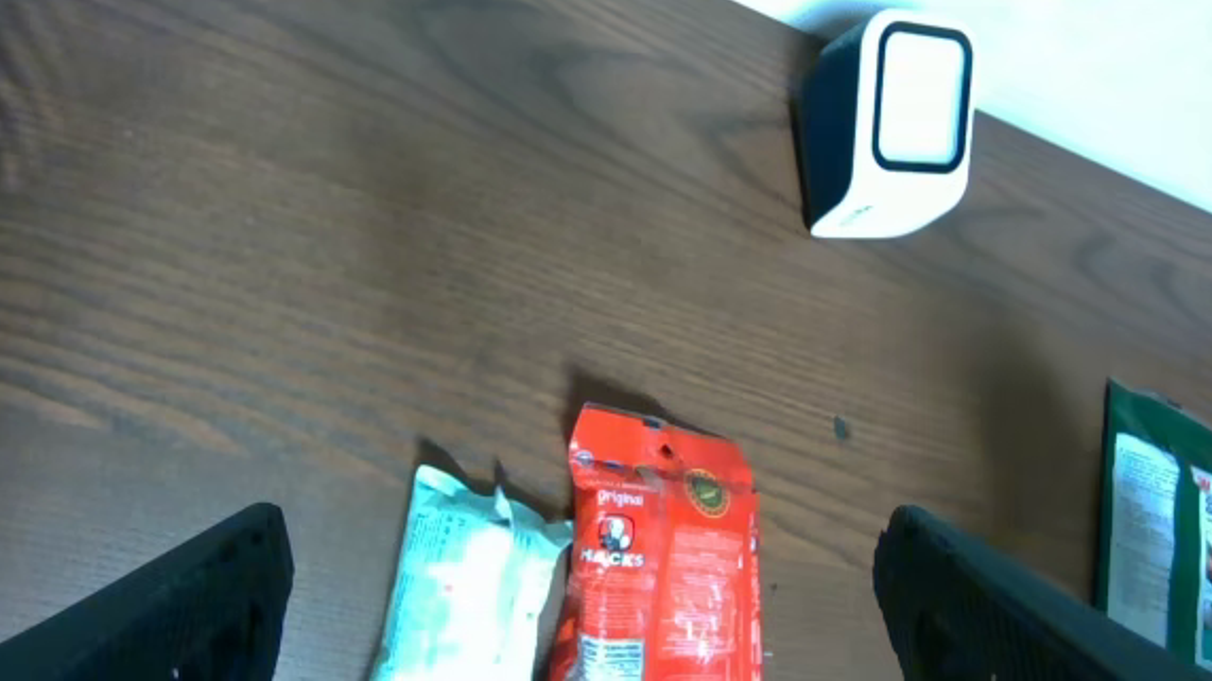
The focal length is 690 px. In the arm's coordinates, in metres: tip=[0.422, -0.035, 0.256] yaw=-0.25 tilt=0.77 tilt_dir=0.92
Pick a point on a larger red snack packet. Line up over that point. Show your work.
Larger red snack packet: at (661, 620)
Where the gripper would land: (384, 490)
Error right in the picture ~ 0.131 m
Error up in the picture ~ -0.060 m
Picture right, in the arm's axes = (cos(yaw), sin(yaw)) = (cos(-0.25), sin(-0.25)) = (0.969, -0.247)
Picture up, in the arm's axes = (-sin(yaw), cos(yaw)) = (0.247, 0.969)
Move = error right * picture right + error up * picture up = 0.131 * (0.969, -0.247) + (-0.060) * (0.247, 0.969) = (0.112, -0.090) m
Goal = tip + move = (0.422, -0.035) + (0.112, -0.090) = (0.534, -0.125) m
Distance to move = sqrt(0.112**2 + (-0.090)**2) = 0.144 m
Lined up already (within 0.02 m)? 0.144 >= 0.02, so no
